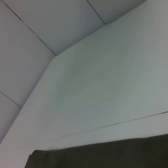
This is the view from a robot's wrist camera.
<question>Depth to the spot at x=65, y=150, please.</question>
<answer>50.9 centimetres</answer>
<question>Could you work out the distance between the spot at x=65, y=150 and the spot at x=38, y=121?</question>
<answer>27.2 centimetres</answer>
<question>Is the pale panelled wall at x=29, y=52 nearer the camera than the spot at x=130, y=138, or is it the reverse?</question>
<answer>the spot at x=130, y=138</answer>
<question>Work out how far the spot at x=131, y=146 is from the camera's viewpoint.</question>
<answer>37.8 centimetres</answer>
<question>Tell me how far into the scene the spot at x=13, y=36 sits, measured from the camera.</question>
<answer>107.0 centimetres</answer>
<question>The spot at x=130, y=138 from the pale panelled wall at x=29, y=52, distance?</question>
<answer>85.4 centimetres</answer>
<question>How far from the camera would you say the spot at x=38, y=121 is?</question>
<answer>75.3 centimetres</answer>
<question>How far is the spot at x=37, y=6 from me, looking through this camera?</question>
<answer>102.8 centimetres</answer>
